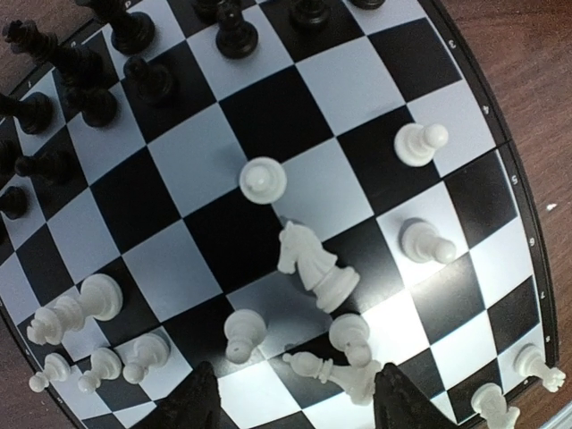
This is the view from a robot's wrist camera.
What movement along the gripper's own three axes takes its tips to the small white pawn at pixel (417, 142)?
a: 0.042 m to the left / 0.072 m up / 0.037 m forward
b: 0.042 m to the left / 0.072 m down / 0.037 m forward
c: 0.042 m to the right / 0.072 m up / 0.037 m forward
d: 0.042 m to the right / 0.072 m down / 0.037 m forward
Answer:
c
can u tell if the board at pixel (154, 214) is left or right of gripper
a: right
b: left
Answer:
b
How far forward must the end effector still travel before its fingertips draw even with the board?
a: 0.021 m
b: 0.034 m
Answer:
b
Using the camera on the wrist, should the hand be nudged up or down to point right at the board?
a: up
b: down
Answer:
a
